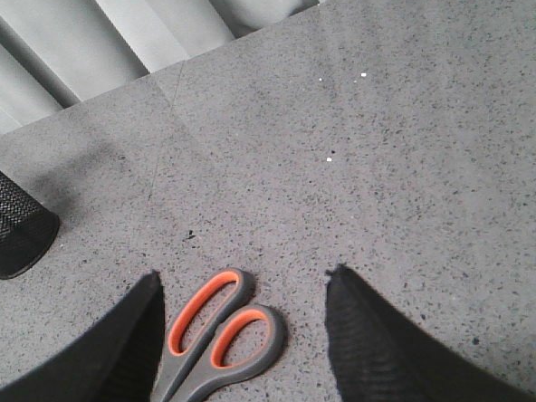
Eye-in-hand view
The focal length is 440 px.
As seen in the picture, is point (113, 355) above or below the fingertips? below
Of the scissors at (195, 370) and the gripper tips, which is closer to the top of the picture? the gripper tips
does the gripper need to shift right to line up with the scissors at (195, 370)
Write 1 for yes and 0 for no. 0
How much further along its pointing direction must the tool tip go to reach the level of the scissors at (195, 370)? 11.4 cm
